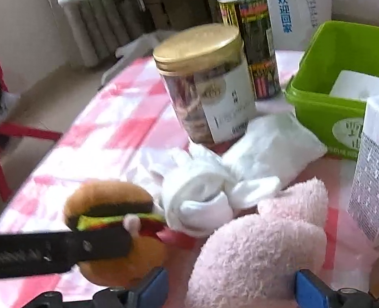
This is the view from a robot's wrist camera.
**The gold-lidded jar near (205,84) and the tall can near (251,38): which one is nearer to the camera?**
The gold-lidded jar

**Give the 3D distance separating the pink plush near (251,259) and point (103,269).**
96 millimetres

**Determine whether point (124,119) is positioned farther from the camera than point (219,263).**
Yes

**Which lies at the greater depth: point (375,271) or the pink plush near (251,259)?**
Point (375,271)

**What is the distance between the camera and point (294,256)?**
122 millimetres

